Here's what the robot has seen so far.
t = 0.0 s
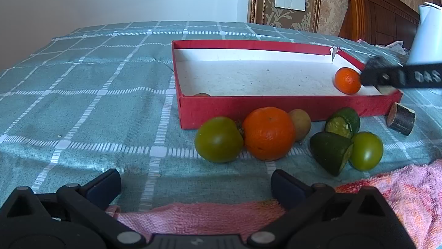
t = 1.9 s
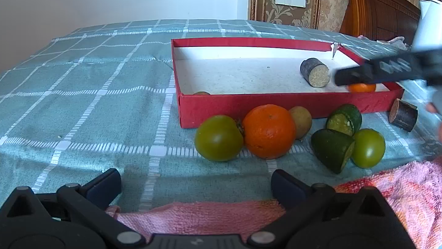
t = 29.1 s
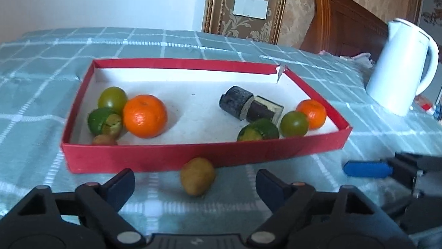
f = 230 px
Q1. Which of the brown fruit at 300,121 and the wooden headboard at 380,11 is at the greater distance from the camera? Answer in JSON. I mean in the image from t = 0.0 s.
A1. {"answer": "wooden headboard"}

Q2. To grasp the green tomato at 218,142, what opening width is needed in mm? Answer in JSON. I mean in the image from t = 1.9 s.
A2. {"answer_mm": 34}

